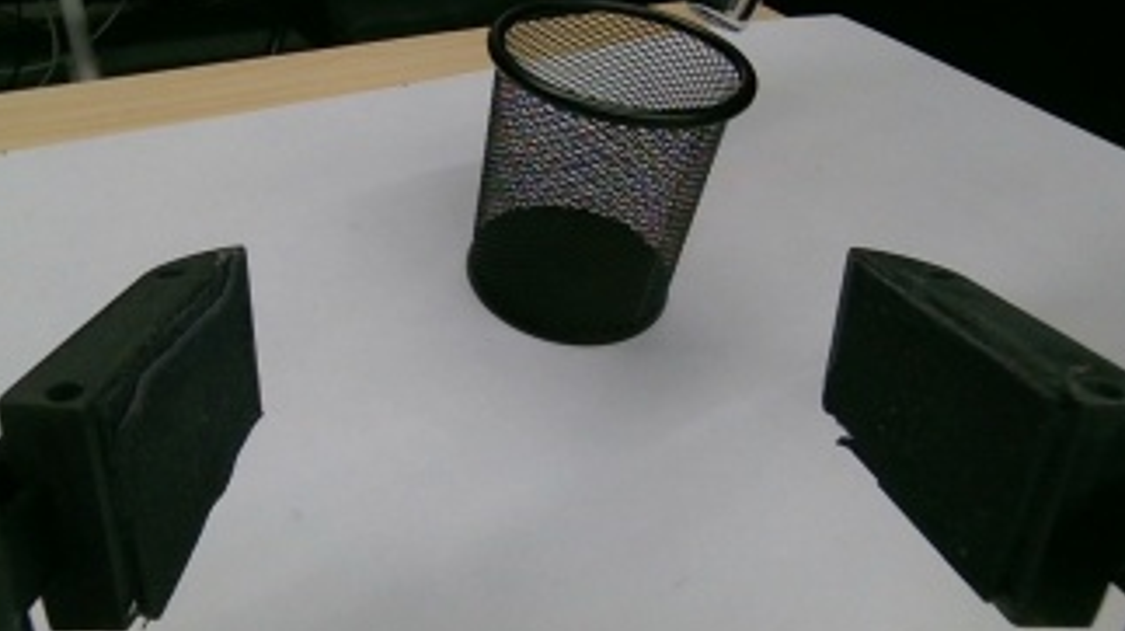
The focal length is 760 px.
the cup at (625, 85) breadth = 2.9 in.
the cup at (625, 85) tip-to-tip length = 5.0 in.
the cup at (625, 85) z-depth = 11.5 in.
